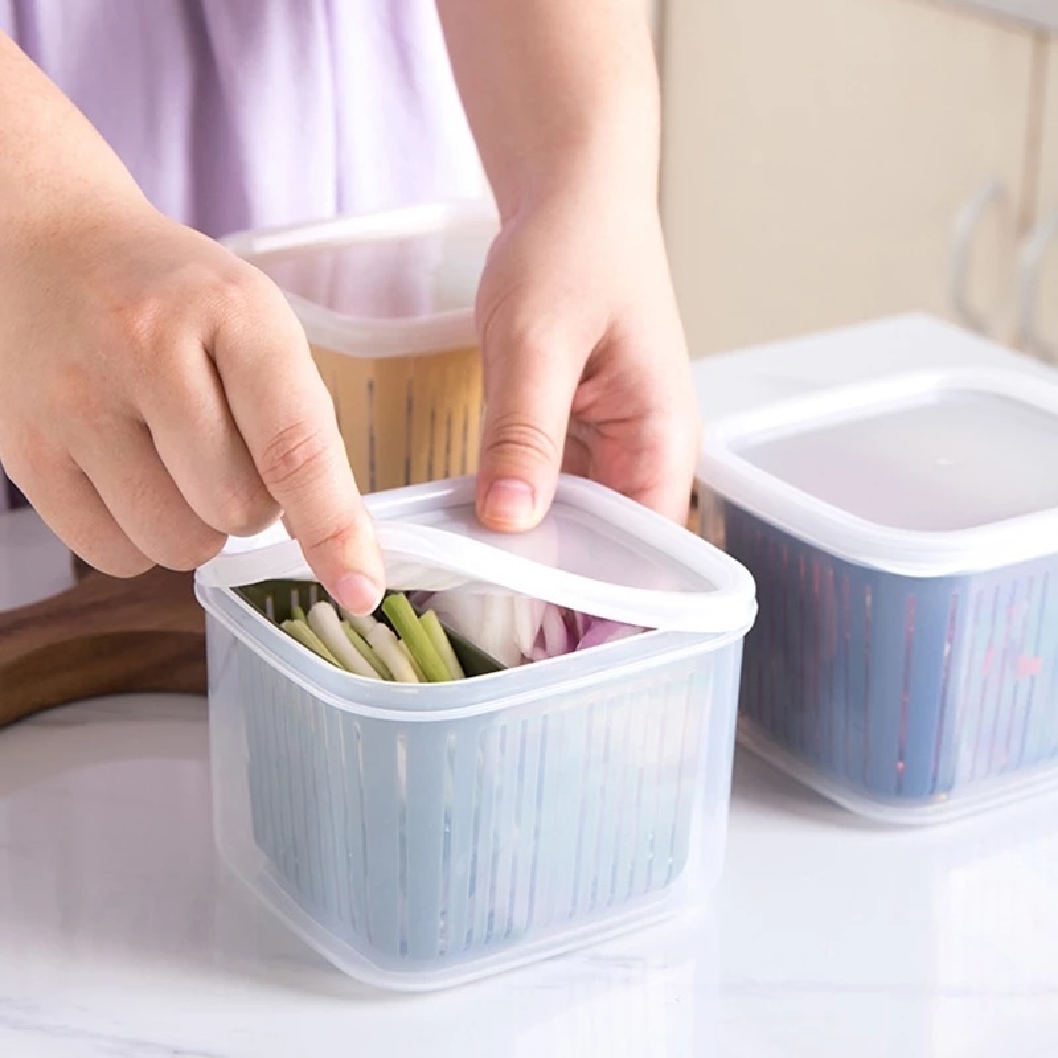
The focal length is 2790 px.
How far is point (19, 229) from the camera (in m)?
0.844
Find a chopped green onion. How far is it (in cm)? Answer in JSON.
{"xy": [415, 638], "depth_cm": 86.6}
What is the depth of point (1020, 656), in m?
0.954
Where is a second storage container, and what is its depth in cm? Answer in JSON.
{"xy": [392, 331], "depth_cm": 107.1}
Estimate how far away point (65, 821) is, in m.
0.947
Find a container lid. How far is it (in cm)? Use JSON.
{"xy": [534, 562], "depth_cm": 86.6}
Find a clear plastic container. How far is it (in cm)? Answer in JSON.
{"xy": [483, 751], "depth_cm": 84.0}
